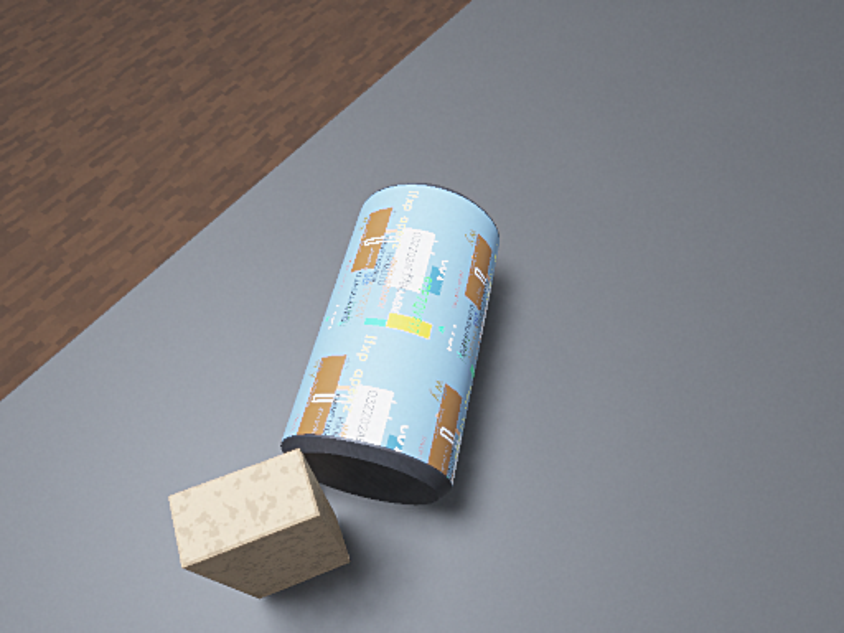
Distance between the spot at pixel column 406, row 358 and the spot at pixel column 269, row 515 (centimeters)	7
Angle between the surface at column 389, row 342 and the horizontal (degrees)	2
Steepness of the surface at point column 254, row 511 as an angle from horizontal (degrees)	0
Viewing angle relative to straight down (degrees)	29
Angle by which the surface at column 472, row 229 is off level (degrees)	39
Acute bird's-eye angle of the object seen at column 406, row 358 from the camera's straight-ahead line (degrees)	12
